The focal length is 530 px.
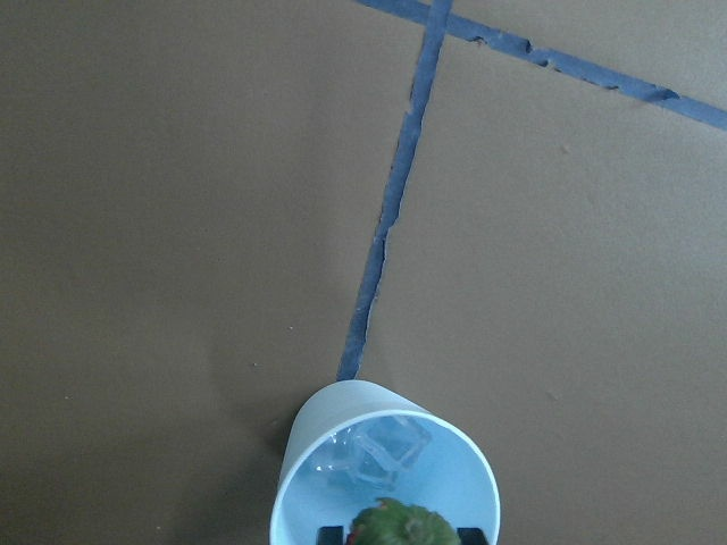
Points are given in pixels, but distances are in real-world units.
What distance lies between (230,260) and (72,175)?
0.248 feet

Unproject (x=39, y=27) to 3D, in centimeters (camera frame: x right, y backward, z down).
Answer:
(-13.7, -22.2, -10.5)

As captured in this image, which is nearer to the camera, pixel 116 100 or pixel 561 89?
pixel 116 100

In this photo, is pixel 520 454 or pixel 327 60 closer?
pixel 327 60

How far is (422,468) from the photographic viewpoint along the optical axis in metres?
0.23

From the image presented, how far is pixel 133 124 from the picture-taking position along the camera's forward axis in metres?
0.23

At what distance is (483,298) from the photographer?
10.35 inches

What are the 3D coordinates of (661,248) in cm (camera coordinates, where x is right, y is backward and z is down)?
(15.7, -27.9, -1.5)

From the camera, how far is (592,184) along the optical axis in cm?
27.0

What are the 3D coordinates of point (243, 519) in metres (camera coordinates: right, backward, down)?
(-0.056, -0.248, 0.114)

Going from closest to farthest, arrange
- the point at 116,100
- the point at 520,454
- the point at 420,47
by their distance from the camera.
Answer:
1. the point at 116,100
2. the point at 420,47
3. the point at 520,454

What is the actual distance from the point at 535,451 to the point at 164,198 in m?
0.22

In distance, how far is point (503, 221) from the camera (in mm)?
263

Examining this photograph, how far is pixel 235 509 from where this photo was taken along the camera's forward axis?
247 mm

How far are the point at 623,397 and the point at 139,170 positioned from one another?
0.27 meters

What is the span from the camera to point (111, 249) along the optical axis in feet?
0.76

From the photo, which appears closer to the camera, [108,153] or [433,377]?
[108,153]

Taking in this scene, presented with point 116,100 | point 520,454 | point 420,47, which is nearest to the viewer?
point 116,100

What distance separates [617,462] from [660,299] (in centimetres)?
9.0

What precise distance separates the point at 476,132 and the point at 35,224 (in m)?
0.20

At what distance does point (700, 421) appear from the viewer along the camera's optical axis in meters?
0.29

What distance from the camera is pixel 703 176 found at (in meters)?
0.28

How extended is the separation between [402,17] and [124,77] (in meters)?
0.13
